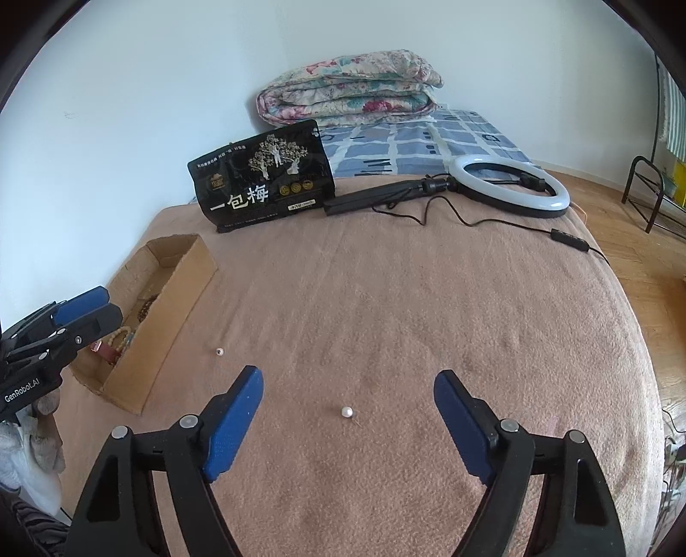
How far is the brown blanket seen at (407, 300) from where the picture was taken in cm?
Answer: Approx. 26.8 centimeters
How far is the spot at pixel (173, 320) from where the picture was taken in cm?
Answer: Approx. 28.0 centimeters
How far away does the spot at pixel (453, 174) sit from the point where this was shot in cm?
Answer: Approx. 40.8 centimeters
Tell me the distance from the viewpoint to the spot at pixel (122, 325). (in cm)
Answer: Approx. 32.2 centimeters
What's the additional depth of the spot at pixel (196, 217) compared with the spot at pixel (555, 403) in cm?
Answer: Approx. 35.9 centimeters
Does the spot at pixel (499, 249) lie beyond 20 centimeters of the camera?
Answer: Yes
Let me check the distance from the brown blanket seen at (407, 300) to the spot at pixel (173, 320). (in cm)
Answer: Approx. 28.2 centimeters
